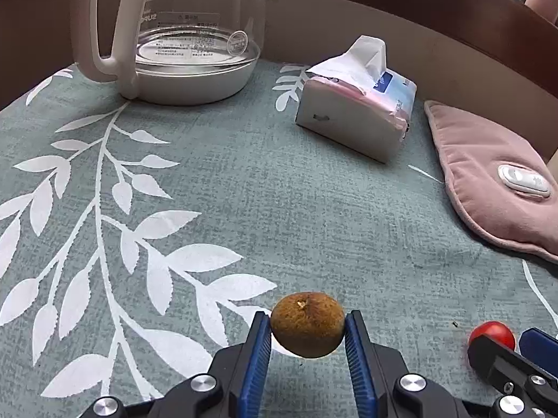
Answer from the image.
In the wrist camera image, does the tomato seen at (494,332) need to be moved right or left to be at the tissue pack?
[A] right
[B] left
[B]

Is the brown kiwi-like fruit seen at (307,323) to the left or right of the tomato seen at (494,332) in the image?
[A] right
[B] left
[B]

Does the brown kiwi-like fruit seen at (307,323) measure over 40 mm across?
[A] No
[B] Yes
[A]

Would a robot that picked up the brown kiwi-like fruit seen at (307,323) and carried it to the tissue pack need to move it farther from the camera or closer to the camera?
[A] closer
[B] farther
[B]

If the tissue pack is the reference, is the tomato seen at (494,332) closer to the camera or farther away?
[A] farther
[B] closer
[B]

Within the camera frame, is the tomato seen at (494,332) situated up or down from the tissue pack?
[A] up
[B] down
[B]

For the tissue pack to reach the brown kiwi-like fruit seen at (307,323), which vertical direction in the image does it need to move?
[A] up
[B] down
[B]

